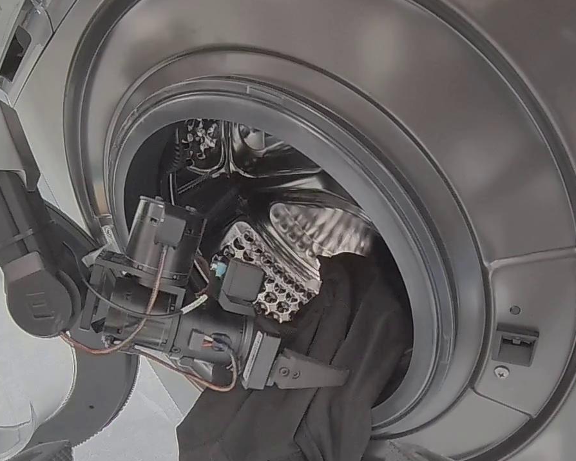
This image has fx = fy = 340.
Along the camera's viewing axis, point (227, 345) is 22.8 cm out.
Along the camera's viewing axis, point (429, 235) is 15.9 cm out.
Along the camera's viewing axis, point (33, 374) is 33.8 cm out.
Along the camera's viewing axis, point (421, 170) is 14.9 cm out.
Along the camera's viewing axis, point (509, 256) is 14.1 cm out.
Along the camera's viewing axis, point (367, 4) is 12.0 cm out.
